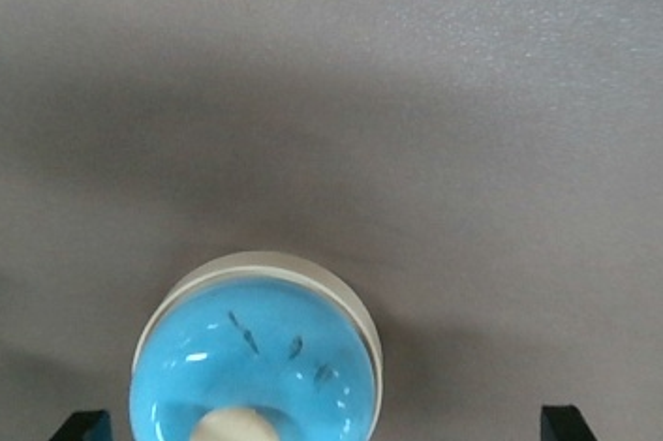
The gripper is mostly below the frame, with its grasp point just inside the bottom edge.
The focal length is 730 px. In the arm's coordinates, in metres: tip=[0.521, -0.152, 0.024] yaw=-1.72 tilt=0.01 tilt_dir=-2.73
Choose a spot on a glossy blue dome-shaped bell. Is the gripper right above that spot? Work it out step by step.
Glossy blue dome-shaped bell: at (254, 398)
Spot straight below the gripper: (326, 421)
Offset right in the image ≈ -0.014 m
Offset up in the image ≈ 0.008 m
Image right, in the arm's axes = (cos(yaw), sin(yaw)) = (cos(-1.72), sin(-1.72)) = (-0.149, -0.989)
Image up, in the arm's axes = (-sin(yaw), cos(yaw)) = (0.989, -0.149)
Move = offset right × image right + offset up × image up = -0.014 × (-0.149, -0.989) + 0.008 × (0.989, -0.149) = (0.010, 0.013) m
Goal = tip + move = (0.521, -0.152) + (0.010, 0.013) = (0.531, -0.139) m
Distance to move = √(0.010² + 0.013²) = 0.016 m
Lined up (within 0.02 m)? 0.016 < 0.02, so yes
